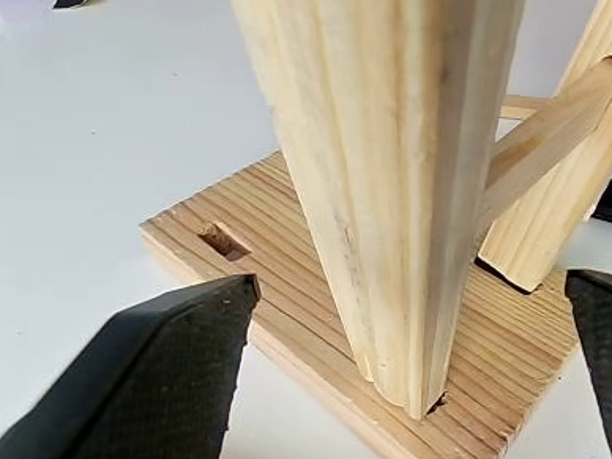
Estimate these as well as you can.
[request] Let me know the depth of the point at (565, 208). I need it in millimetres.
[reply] 200
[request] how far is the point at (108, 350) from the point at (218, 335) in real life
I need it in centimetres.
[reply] 2.1
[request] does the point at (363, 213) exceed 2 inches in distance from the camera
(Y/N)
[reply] Y
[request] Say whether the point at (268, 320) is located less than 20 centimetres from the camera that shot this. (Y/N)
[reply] N
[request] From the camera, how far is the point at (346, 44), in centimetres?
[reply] 7.3
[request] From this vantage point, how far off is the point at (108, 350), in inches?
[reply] 2.7
